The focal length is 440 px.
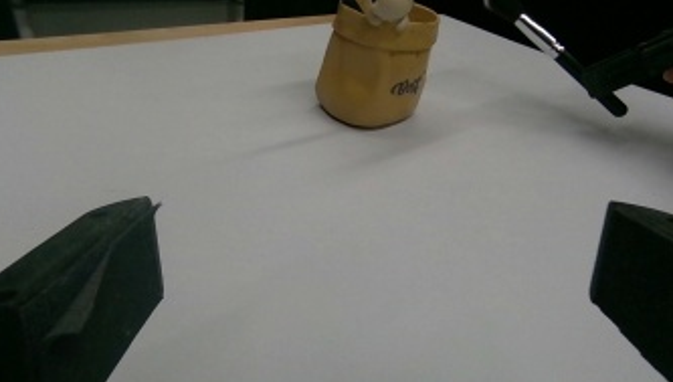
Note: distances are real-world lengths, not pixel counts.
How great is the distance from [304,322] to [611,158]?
0.296m

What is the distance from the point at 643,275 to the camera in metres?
0.078

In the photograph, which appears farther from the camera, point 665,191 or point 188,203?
point 665,191

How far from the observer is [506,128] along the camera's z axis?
366 millimetres

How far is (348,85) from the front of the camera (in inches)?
12.23

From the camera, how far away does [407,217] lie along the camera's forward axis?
9.76 inches

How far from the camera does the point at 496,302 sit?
0.671ft

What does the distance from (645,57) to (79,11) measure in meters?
1.649

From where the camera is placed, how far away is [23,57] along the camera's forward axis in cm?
34.4

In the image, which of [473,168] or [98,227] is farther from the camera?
[473,168]

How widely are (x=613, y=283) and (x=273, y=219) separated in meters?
0.168

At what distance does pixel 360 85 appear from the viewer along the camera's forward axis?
0.307 m

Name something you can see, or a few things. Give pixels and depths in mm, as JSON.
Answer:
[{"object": "makeup brush", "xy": [550, 43], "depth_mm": 368}, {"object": "tan pot", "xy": [374, 67], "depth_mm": 299}]

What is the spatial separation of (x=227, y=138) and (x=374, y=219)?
0.116 meters

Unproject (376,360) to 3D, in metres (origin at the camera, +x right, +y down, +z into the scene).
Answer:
(0.016, 0.066, 0.170)

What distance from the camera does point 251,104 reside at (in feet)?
1.099

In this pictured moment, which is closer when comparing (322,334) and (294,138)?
(322,334)

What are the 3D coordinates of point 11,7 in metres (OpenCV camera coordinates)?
(-0.990, -0.560, 1.317)
